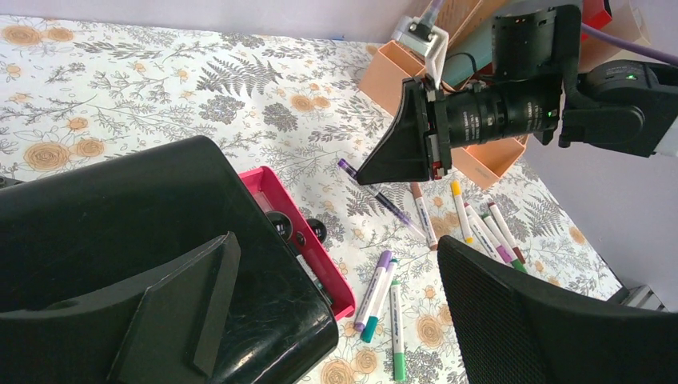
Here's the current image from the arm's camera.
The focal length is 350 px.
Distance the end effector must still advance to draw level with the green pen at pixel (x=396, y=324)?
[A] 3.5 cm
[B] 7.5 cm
B
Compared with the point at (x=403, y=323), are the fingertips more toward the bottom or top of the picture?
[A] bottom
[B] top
B
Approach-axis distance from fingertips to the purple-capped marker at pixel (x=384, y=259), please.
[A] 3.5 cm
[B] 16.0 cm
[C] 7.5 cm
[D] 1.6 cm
B
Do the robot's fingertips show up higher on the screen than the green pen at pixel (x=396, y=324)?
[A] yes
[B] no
A
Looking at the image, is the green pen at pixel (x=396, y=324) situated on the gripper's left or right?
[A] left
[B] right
B
